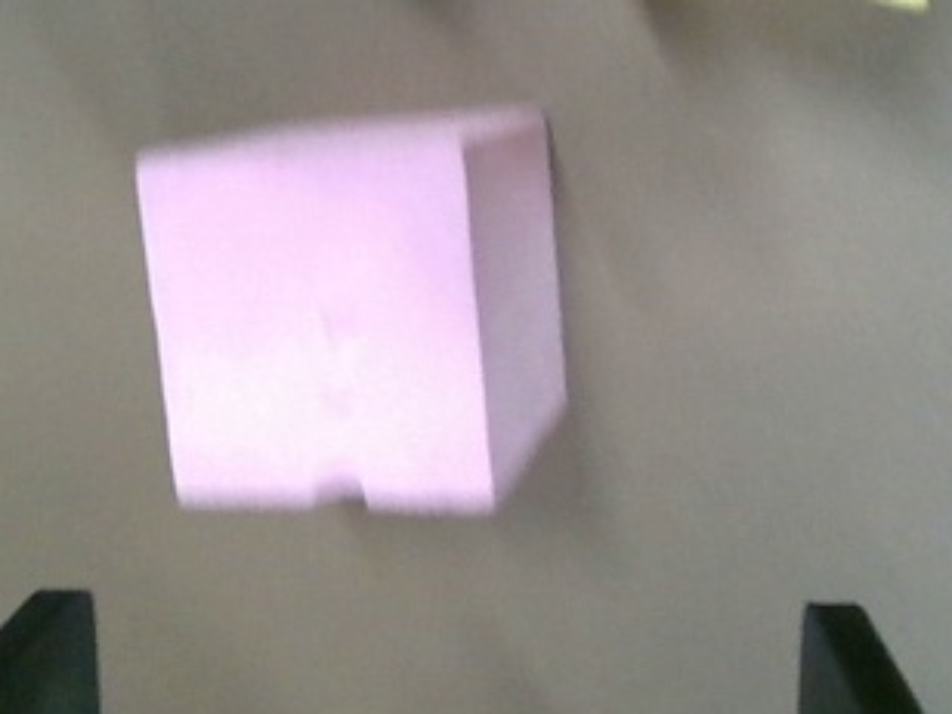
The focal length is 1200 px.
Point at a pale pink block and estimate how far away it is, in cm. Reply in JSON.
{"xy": [347, 313], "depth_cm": 20.0}
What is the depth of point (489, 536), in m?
0.27
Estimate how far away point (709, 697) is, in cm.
26.1
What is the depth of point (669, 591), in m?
0.26
